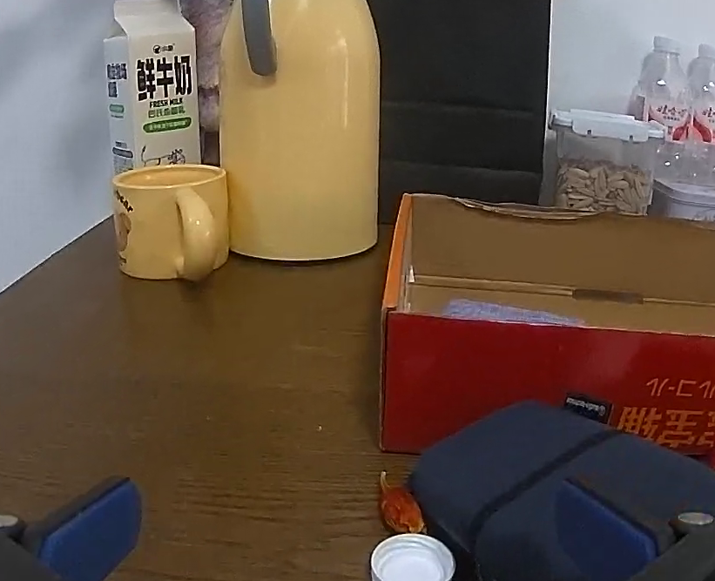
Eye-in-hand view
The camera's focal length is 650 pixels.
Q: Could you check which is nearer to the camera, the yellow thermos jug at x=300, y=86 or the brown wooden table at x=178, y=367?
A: brown wooden table
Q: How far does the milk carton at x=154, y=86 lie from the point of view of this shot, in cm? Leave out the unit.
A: 57.3
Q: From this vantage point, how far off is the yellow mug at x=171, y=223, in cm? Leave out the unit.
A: 47.6
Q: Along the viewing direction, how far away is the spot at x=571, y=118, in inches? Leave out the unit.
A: 24.0
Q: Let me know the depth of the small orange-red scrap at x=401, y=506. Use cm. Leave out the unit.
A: 23.9
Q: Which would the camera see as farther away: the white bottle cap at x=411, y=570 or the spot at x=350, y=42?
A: spot at x=350, y=42
